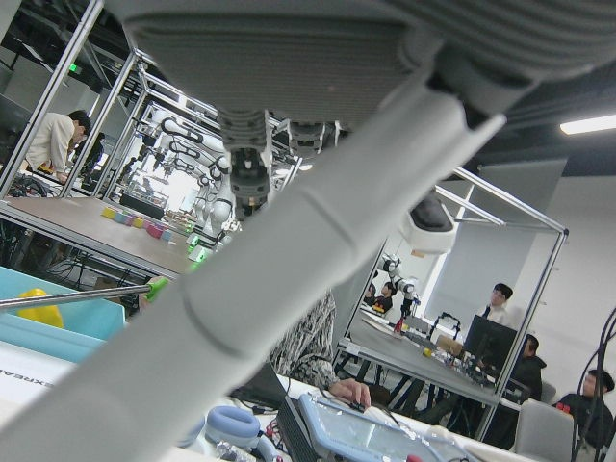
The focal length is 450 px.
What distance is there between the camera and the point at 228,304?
6.2 cm

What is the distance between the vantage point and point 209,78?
3.36 inches

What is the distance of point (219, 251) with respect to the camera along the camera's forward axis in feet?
0.219

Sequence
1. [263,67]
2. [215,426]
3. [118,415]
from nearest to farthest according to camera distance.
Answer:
[118,415]
[263,67]
[215,426]

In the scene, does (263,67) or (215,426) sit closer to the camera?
(263,67)

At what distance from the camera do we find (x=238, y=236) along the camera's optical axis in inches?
2.65

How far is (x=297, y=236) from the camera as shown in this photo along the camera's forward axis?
0.064 meters

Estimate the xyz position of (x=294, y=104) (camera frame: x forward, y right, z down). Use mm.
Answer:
(92, -3, -26)

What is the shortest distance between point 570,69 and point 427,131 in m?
0.022

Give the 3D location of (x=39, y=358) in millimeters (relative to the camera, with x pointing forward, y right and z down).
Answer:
(657, -399, 192)

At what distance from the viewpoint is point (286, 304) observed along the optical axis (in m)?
0.064

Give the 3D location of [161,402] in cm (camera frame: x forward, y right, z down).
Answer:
(6.0, -2.0, 2.3)

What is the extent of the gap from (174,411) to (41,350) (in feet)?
2.482

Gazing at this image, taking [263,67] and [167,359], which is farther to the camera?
[263,67]

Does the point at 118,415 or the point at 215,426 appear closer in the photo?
the point at 118,415

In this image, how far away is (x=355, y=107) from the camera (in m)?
0.091

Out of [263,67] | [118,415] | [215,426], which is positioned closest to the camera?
[118,415]

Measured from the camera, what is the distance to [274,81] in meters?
0.085

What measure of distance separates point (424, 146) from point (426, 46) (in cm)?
1.7

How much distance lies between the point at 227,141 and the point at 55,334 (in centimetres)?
67.1

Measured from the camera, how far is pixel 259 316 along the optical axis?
2.47 inches

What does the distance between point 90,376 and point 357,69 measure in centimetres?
6.6
